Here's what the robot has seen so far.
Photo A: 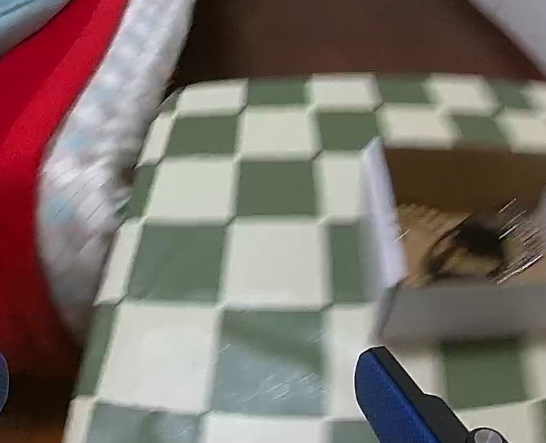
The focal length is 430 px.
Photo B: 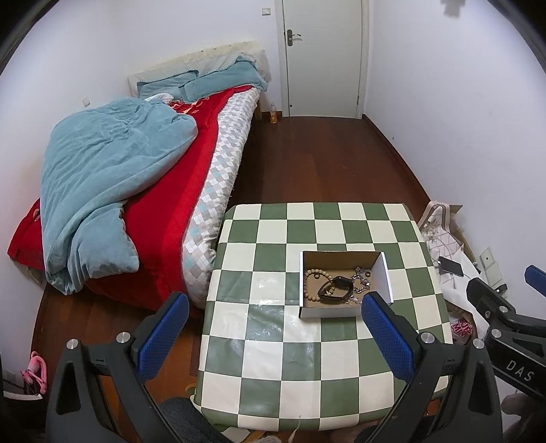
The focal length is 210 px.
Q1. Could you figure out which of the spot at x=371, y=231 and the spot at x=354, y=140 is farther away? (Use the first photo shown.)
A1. Depth comparison of the spot at x=371, y=231 and the spot at x=354, y=140: the farther is the spot at x=354, y=140.

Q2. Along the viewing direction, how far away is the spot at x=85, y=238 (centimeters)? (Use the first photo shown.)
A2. The spot at x=85, y=238 has a depth from the camera of 36.8 cm.

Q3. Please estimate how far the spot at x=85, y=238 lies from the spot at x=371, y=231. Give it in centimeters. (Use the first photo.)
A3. Measured in 3D, the distance from the spot at x=85, y=238 to the spot at x=371, y=231 is 25.5 cm.

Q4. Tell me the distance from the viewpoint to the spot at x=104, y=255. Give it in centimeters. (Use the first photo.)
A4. Relative to the camera, the spot at x=104, y=255 sits at a depth of 37.6 cm.

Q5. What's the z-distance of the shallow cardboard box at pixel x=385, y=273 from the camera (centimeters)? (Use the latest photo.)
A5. Measured from the camera, the shallow cardboard box at pixel x=385, y=273 is 37.0 cm away.

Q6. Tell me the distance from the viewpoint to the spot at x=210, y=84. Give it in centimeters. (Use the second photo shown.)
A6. The distance from the camera to the spot at x=210, y=84 is 152.9 cm.

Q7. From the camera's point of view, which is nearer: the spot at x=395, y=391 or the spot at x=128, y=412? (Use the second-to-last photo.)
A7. Between the spot at x=395, y=391 and the spot at x=128, y=412, the one closer to the camera is the spot at x=395, y=391.

